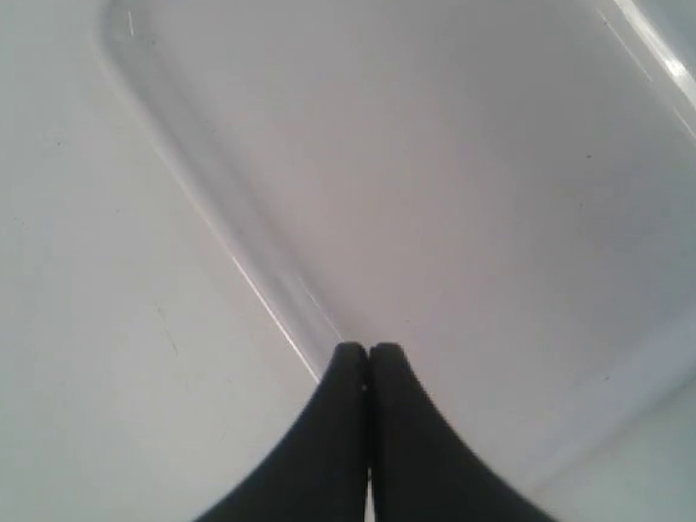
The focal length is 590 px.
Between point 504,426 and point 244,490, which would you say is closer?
point 244,490

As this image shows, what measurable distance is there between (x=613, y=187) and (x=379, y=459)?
199mm

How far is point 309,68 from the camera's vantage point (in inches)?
9.83

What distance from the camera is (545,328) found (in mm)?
240

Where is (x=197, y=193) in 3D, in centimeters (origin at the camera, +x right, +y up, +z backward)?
(-6.2, 2.8, -24.6)

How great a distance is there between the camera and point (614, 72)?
0.25 metres

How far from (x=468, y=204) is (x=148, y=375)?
5.83 inches

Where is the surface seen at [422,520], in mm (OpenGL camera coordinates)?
(8, -27, -64)

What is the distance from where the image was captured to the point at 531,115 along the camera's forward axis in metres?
0.25

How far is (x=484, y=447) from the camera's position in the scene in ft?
0.78

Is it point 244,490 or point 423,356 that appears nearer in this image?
point 244,490

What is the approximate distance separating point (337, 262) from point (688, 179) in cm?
15.0

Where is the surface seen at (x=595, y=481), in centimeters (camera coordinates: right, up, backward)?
(9.8, -8.7, -24.1)

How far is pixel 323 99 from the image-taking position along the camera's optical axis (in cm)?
24.9

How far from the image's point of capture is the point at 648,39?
24.5cm

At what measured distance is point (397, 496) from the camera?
0.07 meters

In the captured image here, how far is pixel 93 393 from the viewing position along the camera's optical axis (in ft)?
0.81

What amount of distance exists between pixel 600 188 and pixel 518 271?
0.05 meters

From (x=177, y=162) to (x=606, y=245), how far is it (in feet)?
0.59

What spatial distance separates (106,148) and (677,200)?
0.24 metres
